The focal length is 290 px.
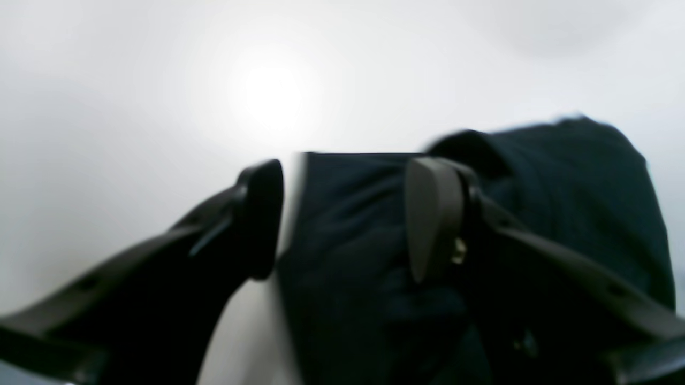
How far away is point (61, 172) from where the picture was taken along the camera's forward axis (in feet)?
0.512

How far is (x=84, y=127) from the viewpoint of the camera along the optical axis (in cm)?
16.2

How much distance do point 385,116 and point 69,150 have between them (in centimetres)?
18.4

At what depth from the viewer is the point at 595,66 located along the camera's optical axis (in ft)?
0.772

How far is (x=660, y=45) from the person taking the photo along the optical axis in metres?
0.253

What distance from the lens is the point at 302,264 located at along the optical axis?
15.4cm

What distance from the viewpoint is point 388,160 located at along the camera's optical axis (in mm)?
182

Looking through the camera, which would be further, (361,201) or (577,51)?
(577,51)

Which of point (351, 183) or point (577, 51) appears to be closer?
point (351, 183)

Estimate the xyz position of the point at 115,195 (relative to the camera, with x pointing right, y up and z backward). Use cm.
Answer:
(-12.8, 0.0, -15.9)

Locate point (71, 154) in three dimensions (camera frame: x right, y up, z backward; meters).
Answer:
(-0.153, 0.023, -0.158)

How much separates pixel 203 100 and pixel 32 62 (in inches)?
3.84

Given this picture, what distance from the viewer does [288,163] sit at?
177mm

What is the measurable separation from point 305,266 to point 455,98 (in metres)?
0.154

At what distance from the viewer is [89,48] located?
17.0 cm

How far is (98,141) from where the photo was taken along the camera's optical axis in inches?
6.37

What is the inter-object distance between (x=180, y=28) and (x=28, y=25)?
0.282ft

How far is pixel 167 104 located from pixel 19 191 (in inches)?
3.47

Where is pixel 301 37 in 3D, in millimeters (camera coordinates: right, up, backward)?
(-32, 106, -193)

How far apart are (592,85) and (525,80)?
0.063m

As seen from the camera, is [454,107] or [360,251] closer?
[360,251]
